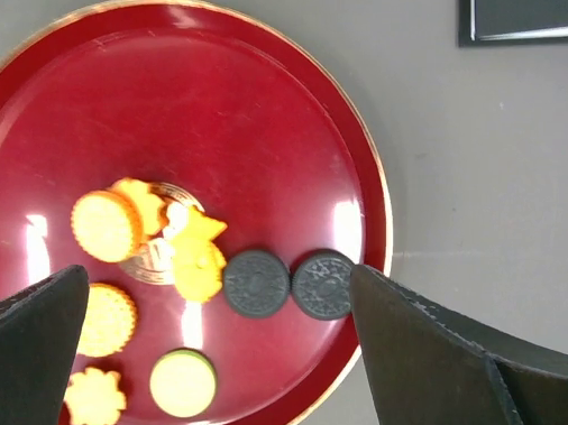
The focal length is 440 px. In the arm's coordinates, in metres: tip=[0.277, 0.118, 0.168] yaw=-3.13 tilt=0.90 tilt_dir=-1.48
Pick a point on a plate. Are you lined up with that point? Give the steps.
Plate: pixel (177, 93)
Where the gripper would land if lowered straight down: (239, 250)
Error right in the picture ≈ -0.043 m
Error up in the picture ≈ 0.106 m
Picture right, in the arm's axes = (cos(yaw), sin(yaw)) = (cos(-3.13), sin(-3.13)) = (-1.000, -0.012)
Picture up, in the arm's axes = (-sin(yaw), cos(yaw)) = (0.012, -1.000)
Move = error right × picture right + error up × picture up = -0.043 × (-1.000, -0.012) + 0.106 × (0.012, -1.000) = (0.044, -0.105) m
New position = tip + move = (0.277, 0.118) + (0.044, -0.105) = (0.321, 0.013) m
Length of the move = √(0.044² + (-0.105)²) = 0.114 m
Lined up (within 0.02 m)? 0.114 ≥ 0.02, so no
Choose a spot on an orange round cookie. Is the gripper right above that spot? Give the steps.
Orange round cookie: pixel (106, 219)
Where the gripper would land if lowered straight down: (239, 250)
Error right in the picture ≈ -0.085 m
Error up in the picture ≈ 0.020 m
Picture right, in the arm's axes = (cos(yaw), sin(yaw)) = (cos(-3.13), sin(-3.13)) = (-1.000, -0.012)
Picture up, in the arm's axes = (-sin(yaw), cos(yaw)) = (0.012, -1.000)
Move = error right × picture right + error up × picture up = -0.085 × (-1.000, -0.012) + 0.020 × (0.012, -1.000) = (0.085, -0.019) m
New position = tip + move = (0.277, 0.118) + (0.085, -0.019) = (0.362, 0.099) m
Length of the move = √(0.085² + (-0.019)²) = 0.087 m
Lined up (within 0.02 m)? 0.087 ≥ 0.02, so no
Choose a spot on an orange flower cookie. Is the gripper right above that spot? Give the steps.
Orange flower cookie: pixel (95, 400)
Where the gripper would land if lowered straight down: (239, 250)
Error right in the picture ≈ -0.096 m
Error up in the picture ≈ -0.104 m
Picture right, in the arm's axes = (cos(yaw), sin(yaw)) = (cos(-3.13), sin(-3.13)) = (-1.000, -0.012)
Picture up, in the arm's axes = (-sin(yaw), cos(yaw)) = (0.012, -1.000)
Move = error right × picture right + error up × picture up = -0.096 × (-1.000, -0.012) + (-0.104) × (0.012, -1.000) = (0.095, 0.105) m
New position = tip + move = (0.277, 0.118) + (0.095, 0.105) = (0.372, 0.223) m
Length of the move = √(0.095² + 0.105²) = 0.142 m
Lined up (within 0.02 m)? 0.142 ≥ 0.02, so no
